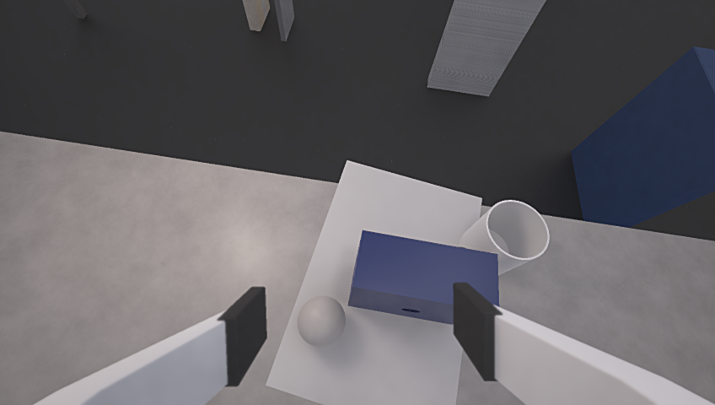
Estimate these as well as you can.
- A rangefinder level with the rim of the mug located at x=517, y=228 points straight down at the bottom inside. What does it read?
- ~11.3 centimeters
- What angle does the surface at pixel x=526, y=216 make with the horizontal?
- ~90°
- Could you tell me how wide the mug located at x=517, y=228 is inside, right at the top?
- ~8.9 centimeters
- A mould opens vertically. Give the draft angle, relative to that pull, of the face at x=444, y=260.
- ~90°
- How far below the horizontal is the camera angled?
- ~64°
